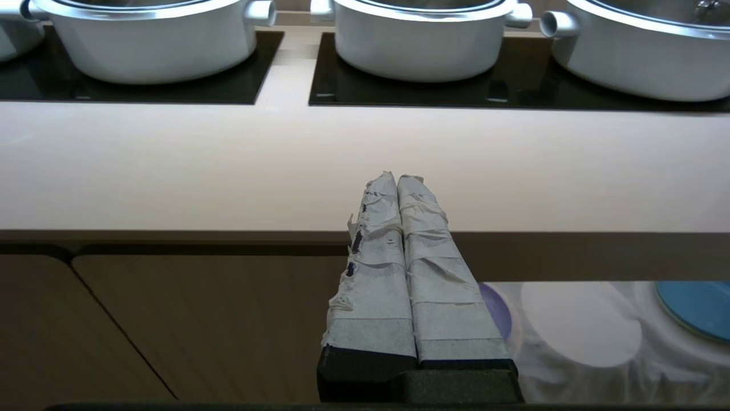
[request] Between the spot at (x=32, y=65) and the blue plate located at (x=696, y=305), what's the distance? A rough figure will do. Write numbers in words.
[reply] one hundred forty-one centimetres
[request] Could you estimate how far the blue plate located at (x=696, y=305) is from the camera? A rough figure will do. Write numbers in words.
[reply] eighty-one centimetres
[request] The spot at (x=32, y=65) closer than the spot at (x=235, y=213)?
[reply] no
[request] Taking depth into account, what's the distance between the spot at (x=540, y=253) and the spot at (x=235, y=213)? A rough figure will do. Write numbers in words.
[reply] thirty-four centimetres
[request] Which is at a greater distance from the camera, the spot at (x=238, y=208) or the spot at (x=198, y=156)?
[reply] the spot at (x=198, y=156)
[request] From this vantage point, how far off is the spot at (x=652, y=213)? A rough figure will do. Write numbers in words.
[reply] forty-two centimetres
